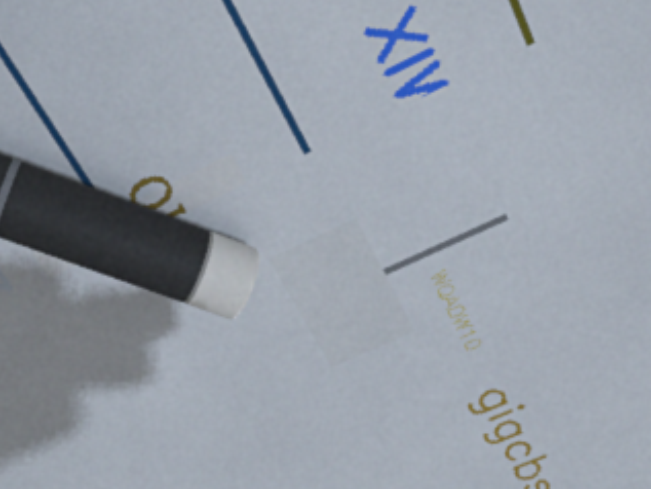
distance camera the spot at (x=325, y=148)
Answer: That's 0.242 m.
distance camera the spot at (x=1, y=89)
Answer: That's 0.227 m.
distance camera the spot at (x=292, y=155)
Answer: That's 0.242 m.
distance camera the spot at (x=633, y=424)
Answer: That's 0.290 m.
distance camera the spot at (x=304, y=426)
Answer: That's 0.280 m.
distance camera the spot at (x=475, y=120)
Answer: That's 0.243 m.
